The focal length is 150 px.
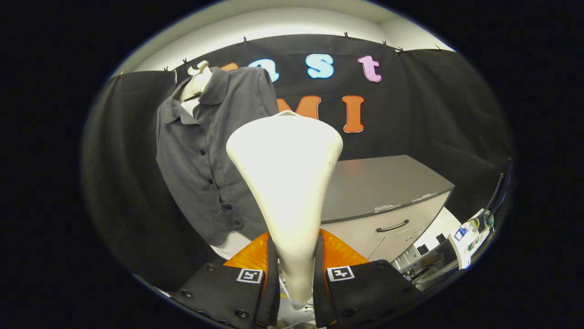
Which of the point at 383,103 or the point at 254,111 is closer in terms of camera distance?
the point at 254,111

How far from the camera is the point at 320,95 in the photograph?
841mm

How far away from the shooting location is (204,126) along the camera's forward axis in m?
0.281

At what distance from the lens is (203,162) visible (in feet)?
1.000

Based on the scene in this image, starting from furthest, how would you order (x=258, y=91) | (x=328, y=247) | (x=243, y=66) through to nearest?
1. (x=243, y=66)
2. (x=258, y=91)
3. (x=328, y=247)

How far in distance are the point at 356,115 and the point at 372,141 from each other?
26.5 centimetres

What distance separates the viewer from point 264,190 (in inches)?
4.49

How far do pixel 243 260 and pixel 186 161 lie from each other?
0.322m

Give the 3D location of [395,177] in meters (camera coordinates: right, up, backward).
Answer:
(0.331, -0.042, -0.408)

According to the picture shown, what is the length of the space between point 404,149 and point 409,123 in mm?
266

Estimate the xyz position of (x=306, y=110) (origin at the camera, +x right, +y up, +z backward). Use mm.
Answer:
(68, 416, -886)

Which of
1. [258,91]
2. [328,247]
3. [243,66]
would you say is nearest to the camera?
[328,247]

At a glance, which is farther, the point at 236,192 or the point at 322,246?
the point at 236,192

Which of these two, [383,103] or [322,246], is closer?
[322,246]

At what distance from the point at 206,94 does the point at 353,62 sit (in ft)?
3.250

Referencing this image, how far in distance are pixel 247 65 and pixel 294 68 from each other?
12.65 inches

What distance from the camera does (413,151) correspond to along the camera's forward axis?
38.05 inches

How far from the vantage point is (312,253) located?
0.359 feet

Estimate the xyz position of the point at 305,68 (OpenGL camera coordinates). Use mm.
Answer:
(60, 727, -741)

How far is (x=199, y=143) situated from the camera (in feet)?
0.955

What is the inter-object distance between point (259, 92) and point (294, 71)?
0.689m

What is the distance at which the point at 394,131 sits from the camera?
0.945 metres

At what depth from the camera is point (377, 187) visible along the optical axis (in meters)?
0.384
